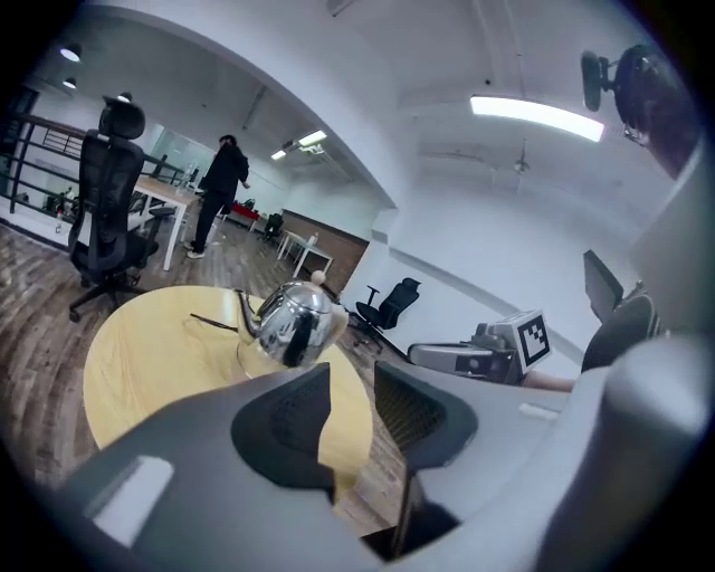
Range to the spot at column 321, row 305?

0.27 m from the camera.

How far from the camera would you say the spot at column 343, row 296 is?

3.34 m.

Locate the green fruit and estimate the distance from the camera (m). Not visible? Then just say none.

none

Camera distance of the kettle? Not visible? Then just say none.

About 0.24 m.

Locate the person and estimate the distance from the camera (m). Not visible? Then just say none.

column 220, row 190, 1.56 m

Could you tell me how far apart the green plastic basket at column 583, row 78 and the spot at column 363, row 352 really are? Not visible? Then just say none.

none

